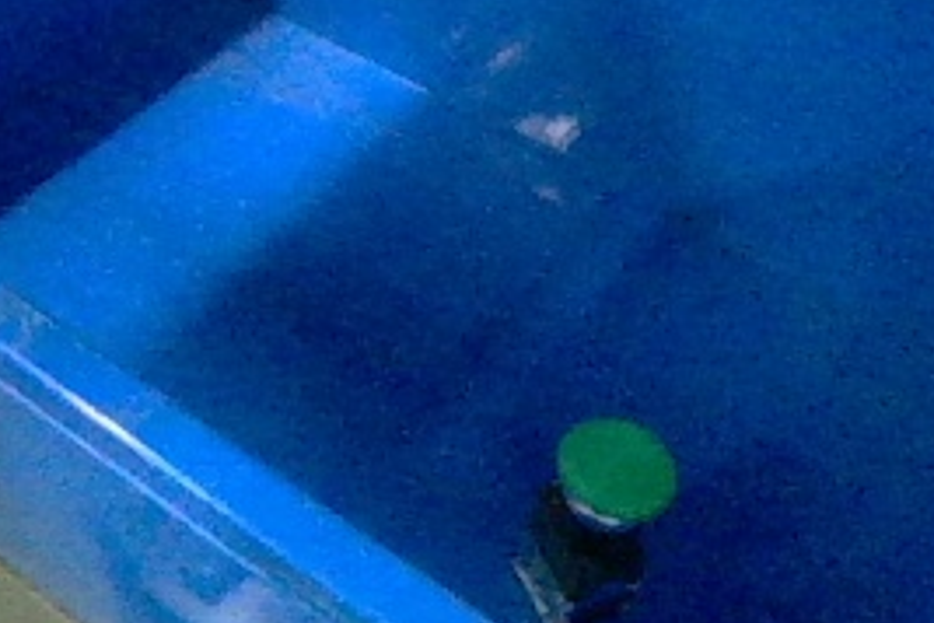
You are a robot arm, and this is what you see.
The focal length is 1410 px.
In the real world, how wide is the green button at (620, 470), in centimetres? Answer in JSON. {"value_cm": 3.5}
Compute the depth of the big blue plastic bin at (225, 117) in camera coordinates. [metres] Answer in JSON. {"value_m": 0.659}
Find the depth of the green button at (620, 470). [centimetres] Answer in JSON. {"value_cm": 43.9}
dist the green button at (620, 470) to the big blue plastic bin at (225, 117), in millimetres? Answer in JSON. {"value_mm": 283}
